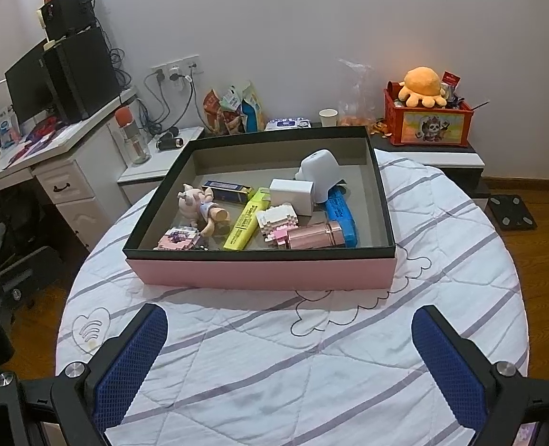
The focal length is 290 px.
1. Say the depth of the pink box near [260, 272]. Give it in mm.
277mm
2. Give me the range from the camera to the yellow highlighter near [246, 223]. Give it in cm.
34.9cm
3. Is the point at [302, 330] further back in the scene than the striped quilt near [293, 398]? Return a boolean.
True
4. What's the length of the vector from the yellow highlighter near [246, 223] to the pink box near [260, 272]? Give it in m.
0.089m
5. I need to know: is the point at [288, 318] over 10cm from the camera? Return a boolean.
True
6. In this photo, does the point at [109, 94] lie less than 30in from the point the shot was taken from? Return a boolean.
False
